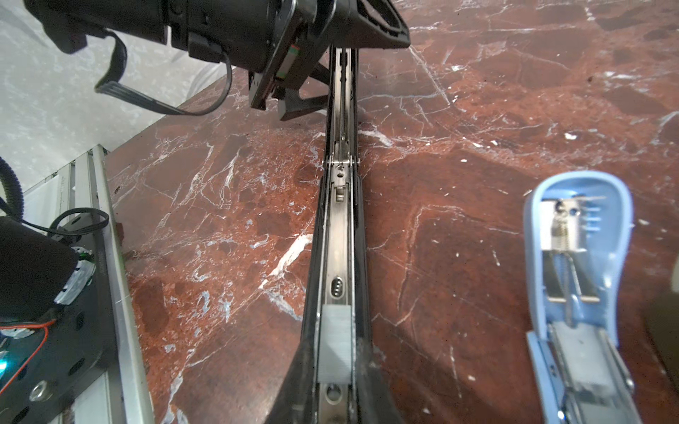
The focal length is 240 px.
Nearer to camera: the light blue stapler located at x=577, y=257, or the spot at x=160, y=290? The light blue stapler located at x=577, y=257 is in front.
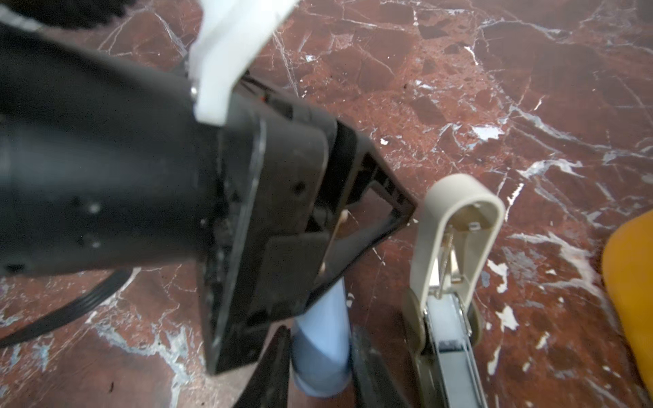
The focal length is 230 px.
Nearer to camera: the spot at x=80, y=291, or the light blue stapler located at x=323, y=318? The light blue stapler located at x=323, y=318 is in front.
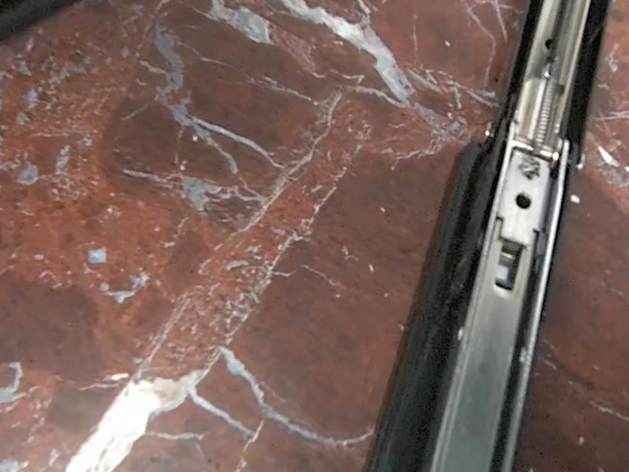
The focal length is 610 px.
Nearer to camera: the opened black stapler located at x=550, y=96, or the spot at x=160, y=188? The opened black stapler located at x=550, y=96 is in front.
